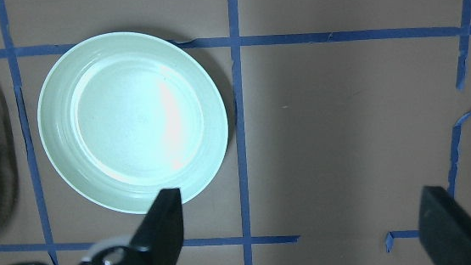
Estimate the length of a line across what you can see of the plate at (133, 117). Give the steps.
True size ≈ 19.4 cm
Edge pixels: (43, 144), (220, 98)
Size in the image = √((220 − 43)² + (144 − 98)²) = 183 px
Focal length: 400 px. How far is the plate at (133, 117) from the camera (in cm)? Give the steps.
Depth = focal length × true size / size in the image = 400 × 19.4 / 183 = 42.4 cm
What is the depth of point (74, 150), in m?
0.432
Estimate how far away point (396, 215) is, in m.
0.460
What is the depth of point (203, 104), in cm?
41.9
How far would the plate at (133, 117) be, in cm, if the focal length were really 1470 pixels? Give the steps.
Depth = focal length × true size / size in the image = 1470 × 19.4 / 183 = 155.8 cm
